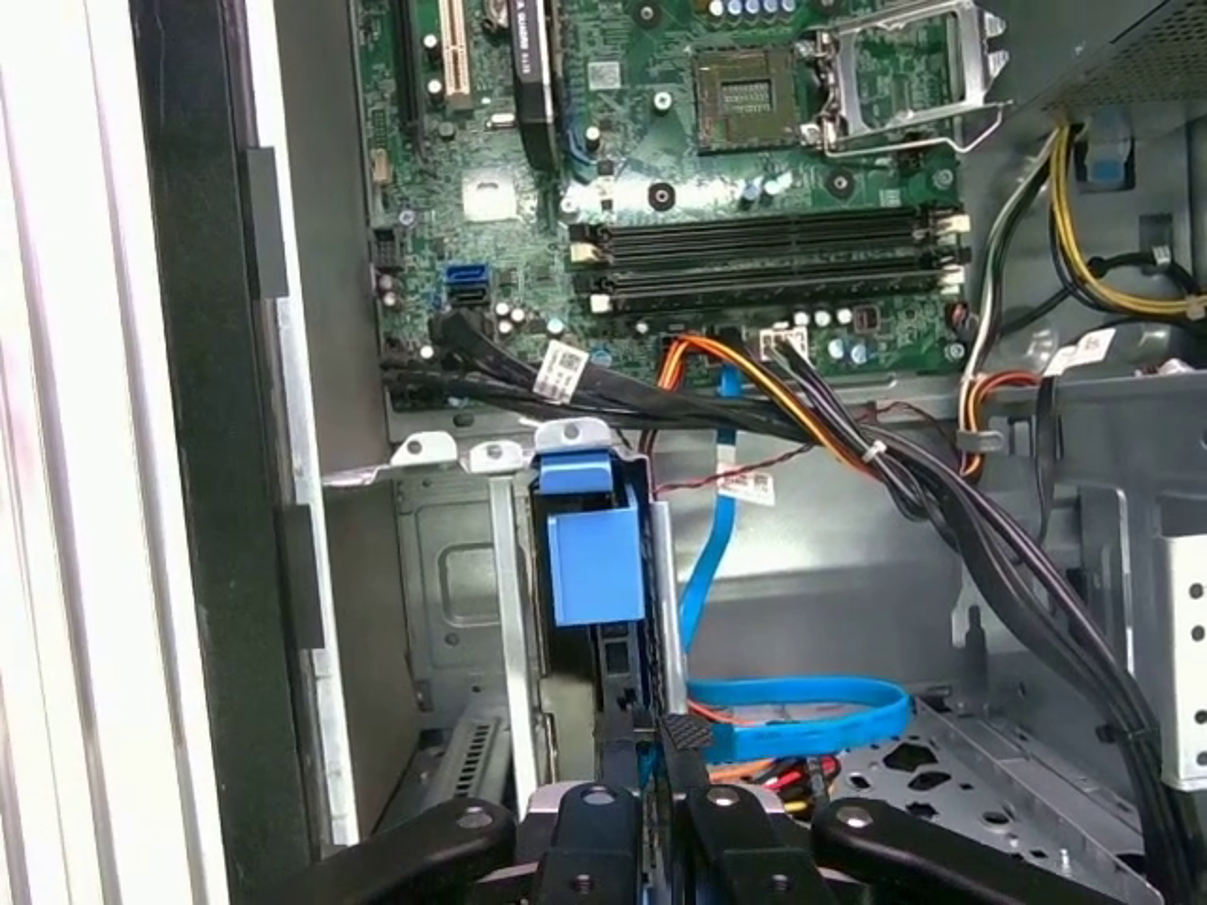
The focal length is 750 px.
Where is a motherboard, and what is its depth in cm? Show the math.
Position in the image: (606, 178)
Opposite edges: (370, 189), (958, 189)
Span in the image = 958 - 370 = 588 px
Real span ≈ 24.5 cm
Distance from the camera = focal length · real span / span in the image = 750 · 24.5 / 588 = 31.2 cm
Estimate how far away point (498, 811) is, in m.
0.110
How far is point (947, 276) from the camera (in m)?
0.293
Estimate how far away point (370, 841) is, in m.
0.101
